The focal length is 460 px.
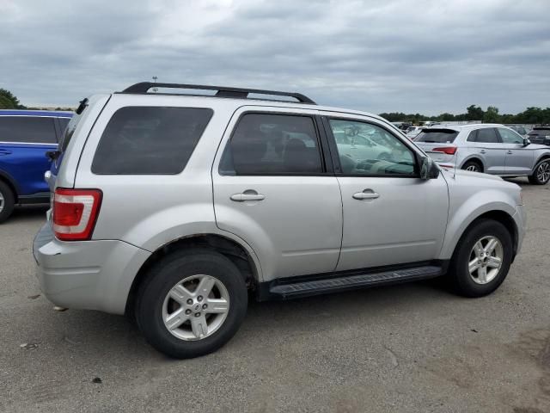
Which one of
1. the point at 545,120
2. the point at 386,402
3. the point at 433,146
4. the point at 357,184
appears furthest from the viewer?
the point at 545,120

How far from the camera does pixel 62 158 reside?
3113 millimetres

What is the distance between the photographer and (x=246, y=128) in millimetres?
3350

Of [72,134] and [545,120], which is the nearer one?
[72,134]

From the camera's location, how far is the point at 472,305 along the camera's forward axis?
4250 mm

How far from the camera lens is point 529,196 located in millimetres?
11109

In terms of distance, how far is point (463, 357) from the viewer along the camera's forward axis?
3.29 metres

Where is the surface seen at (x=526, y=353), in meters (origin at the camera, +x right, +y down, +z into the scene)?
(1.84, 1.07, 3.36)

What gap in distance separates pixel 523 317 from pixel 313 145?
7.83ft

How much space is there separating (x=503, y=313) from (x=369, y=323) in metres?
1.26

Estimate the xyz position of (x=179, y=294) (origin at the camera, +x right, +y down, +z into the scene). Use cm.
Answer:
(-64, 59, 306)

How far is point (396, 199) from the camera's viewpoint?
3783 millimetres

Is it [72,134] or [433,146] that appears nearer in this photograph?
[72,134]

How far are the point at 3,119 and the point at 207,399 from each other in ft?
21.9

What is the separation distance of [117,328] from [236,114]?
1.93 meters

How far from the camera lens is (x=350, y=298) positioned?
4.39m

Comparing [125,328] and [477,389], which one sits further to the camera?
[125,328]

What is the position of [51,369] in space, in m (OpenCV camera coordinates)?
(-1.48, 1.08, 3.04)

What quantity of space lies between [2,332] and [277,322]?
84.5 inches

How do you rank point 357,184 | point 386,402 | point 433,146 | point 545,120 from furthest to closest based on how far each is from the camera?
point 545,120
point 433,146
point 357,184
point 386,402

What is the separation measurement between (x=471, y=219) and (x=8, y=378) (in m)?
3.82

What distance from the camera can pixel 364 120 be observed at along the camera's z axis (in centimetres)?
391

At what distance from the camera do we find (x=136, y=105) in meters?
3.06
